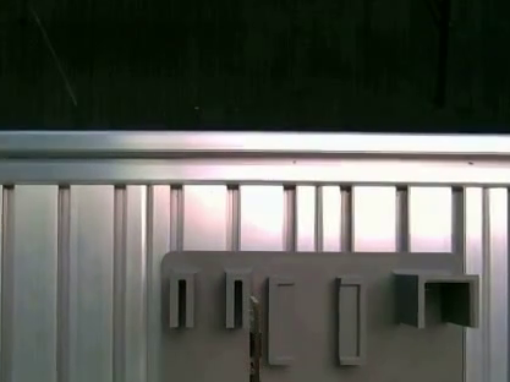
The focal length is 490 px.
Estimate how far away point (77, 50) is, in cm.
113.9
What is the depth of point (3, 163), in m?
0.34
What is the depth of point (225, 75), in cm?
113.8
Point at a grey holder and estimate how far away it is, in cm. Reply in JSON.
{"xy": [442, 299], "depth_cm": 33.1}
